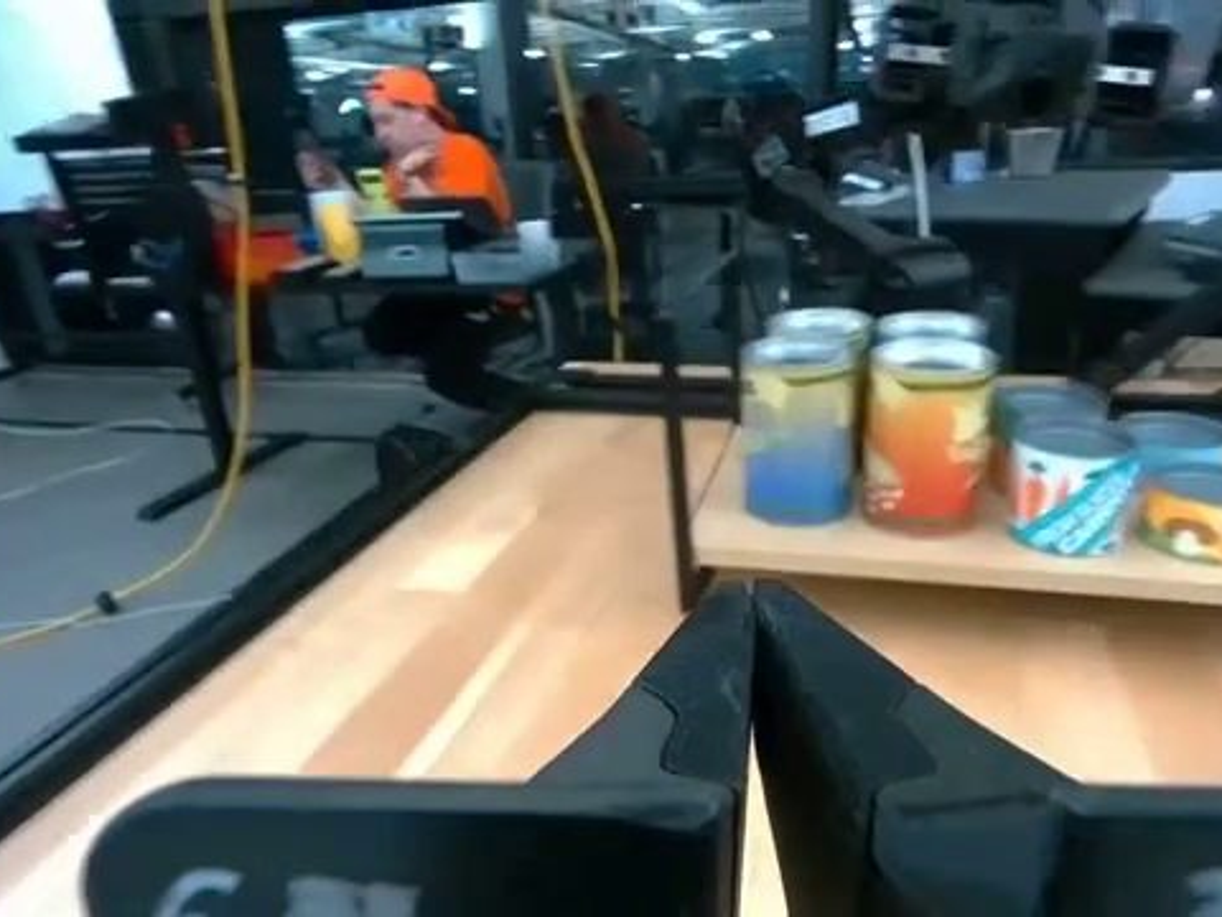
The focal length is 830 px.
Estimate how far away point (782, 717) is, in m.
0.083
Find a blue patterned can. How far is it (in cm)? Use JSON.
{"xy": [1075, 462], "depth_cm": 42.5}
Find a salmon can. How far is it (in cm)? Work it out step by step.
Pixel: (927, 373)
Opposite edges: (919, 527), (935, 340)
Size in the image = sqrt((935 - 919)^2 + (527 - 340)^2) = 188 px
Actual size ≈ 10.7 cm
Depth = focal length * actual size / size in the image = 830 * 10.7 / 188 = 47.2 cm
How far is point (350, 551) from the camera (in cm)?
57.6
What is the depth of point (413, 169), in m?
2.612
